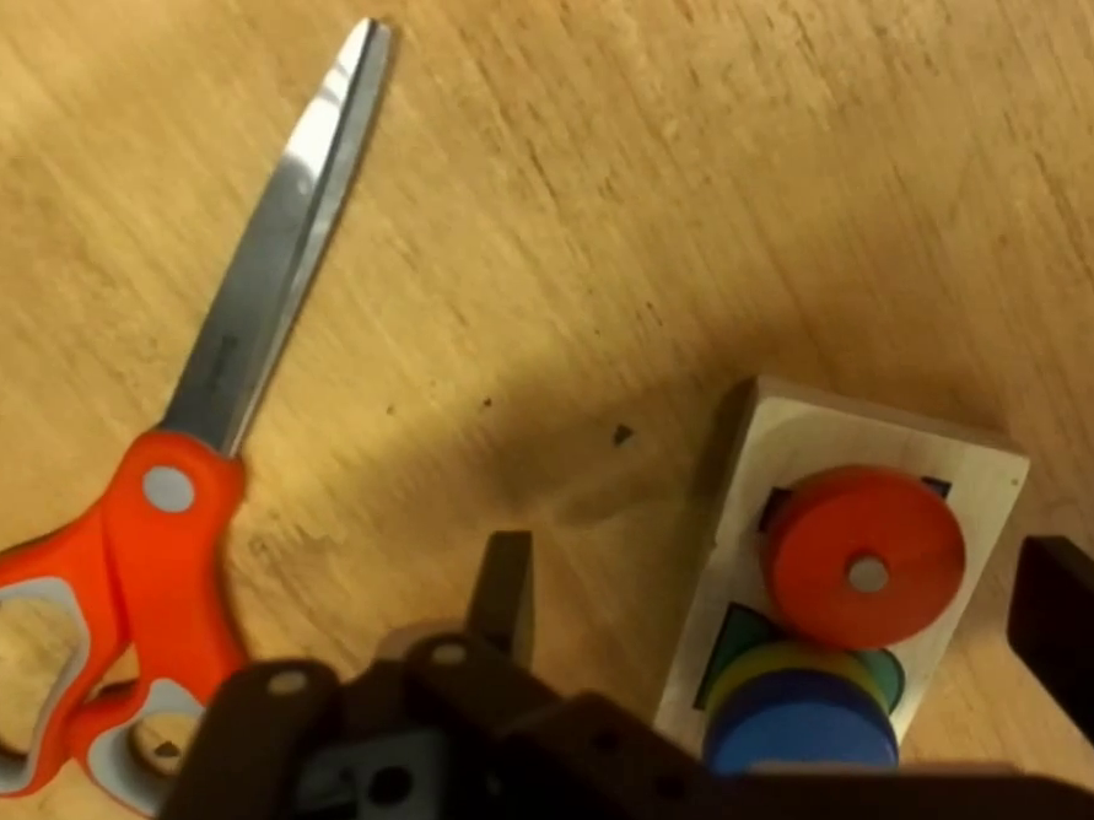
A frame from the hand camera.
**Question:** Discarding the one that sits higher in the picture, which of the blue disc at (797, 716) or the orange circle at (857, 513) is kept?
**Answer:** The blue disc

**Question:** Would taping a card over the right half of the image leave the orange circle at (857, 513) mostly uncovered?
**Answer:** No

